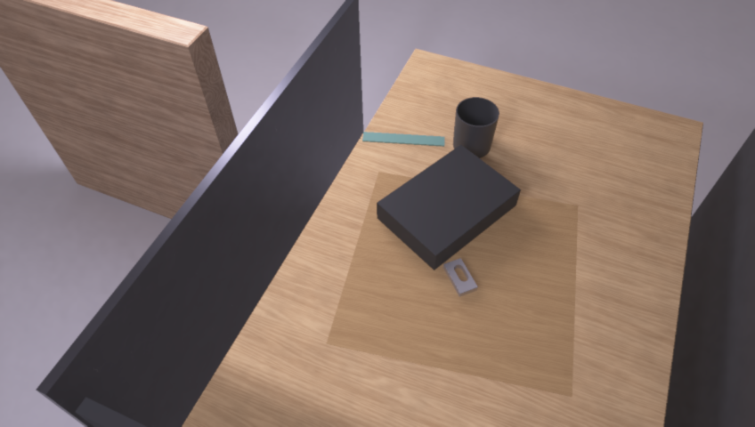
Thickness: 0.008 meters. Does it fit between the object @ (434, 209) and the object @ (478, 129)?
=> yes
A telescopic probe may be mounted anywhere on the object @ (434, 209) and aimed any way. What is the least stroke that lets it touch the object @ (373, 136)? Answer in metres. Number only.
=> 0.054
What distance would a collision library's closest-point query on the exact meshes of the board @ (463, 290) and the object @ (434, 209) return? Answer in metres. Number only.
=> 0.006
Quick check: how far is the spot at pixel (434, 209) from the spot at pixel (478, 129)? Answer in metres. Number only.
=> 0.215
